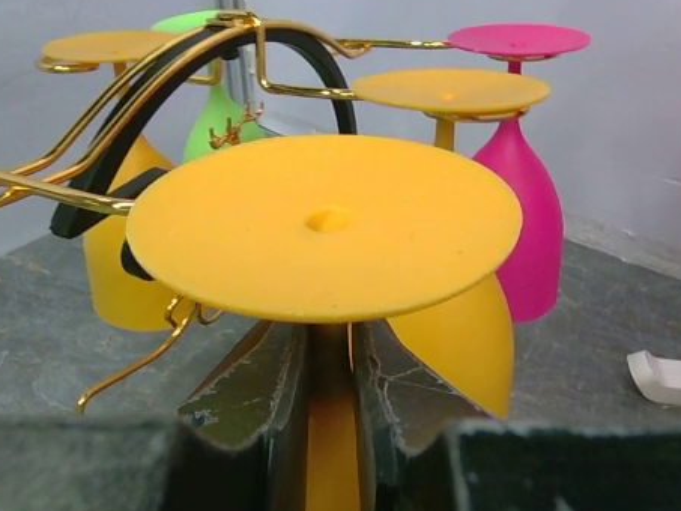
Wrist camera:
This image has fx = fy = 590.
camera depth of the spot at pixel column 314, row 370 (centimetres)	12
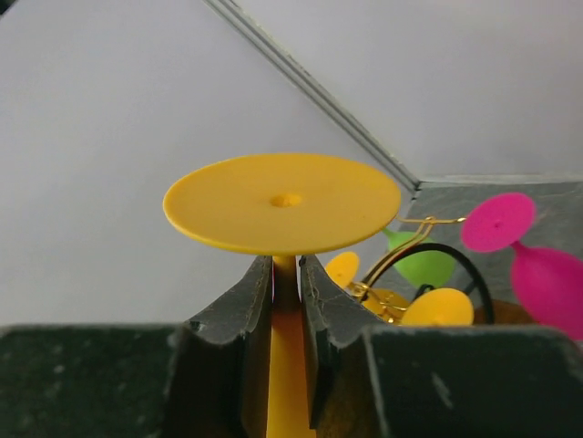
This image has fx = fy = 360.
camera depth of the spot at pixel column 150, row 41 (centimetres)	74
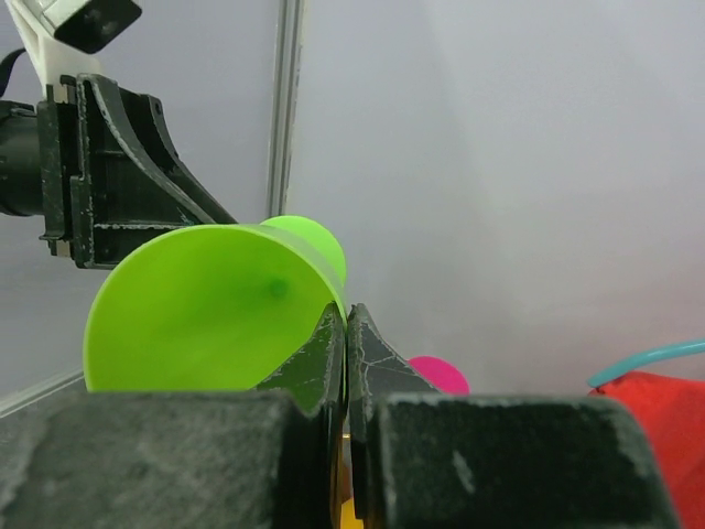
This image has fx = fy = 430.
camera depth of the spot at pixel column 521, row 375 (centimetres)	67
